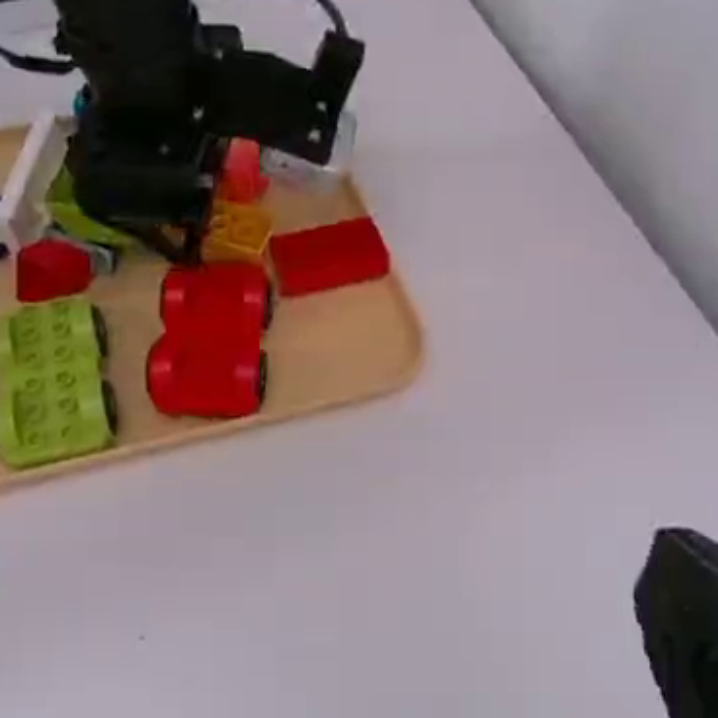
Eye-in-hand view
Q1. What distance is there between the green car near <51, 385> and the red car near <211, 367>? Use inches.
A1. approx. 3.3 in

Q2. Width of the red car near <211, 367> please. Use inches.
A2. approx. 2.1 in

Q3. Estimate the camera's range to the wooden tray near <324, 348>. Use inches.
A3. approx. 17.1 in

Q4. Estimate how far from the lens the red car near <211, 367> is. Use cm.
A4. approx. 39.6 cm

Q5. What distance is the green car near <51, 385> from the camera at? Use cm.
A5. approx. 39.9 cm

